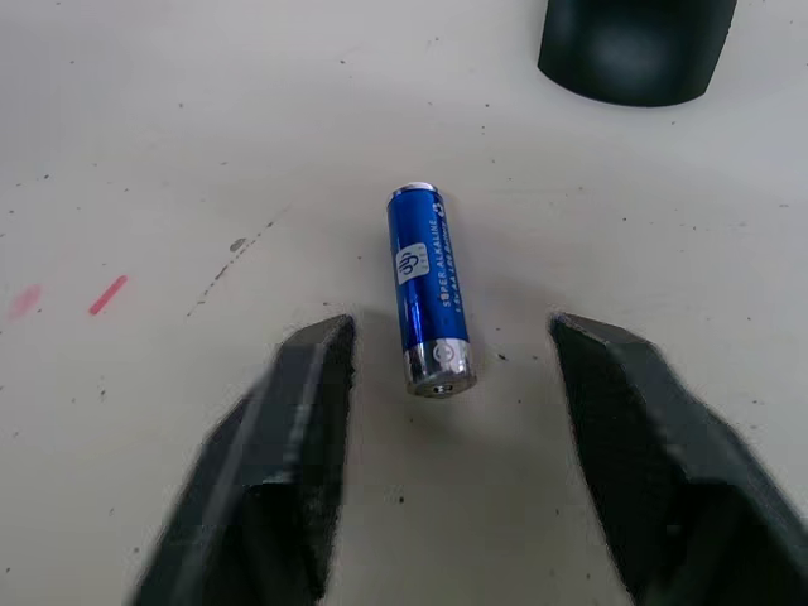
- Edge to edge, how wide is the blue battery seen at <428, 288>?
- 1.3 cm
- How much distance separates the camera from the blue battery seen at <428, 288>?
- 10.3 cm
